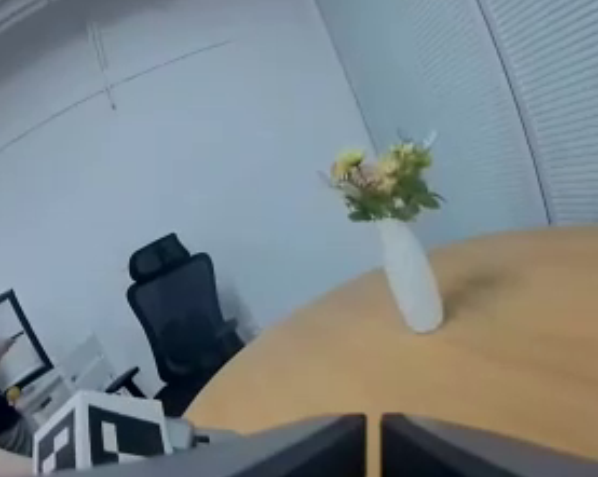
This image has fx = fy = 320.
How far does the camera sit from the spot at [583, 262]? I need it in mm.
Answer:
Somewhere near 447 millimetres.
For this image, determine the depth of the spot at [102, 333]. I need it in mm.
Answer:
I'd estimate 2002 millimetres.
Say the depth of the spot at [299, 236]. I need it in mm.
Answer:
About 2067 millimetres.
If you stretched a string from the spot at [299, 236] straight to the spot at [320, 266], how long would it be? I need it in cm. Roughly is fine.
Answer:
The distance is about 24 centimetres.
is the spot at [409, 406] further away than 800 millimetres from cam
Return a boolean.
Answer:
False
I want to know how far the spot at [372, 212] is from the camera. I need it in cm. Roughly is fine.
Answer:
Looks like 50 centimetres.
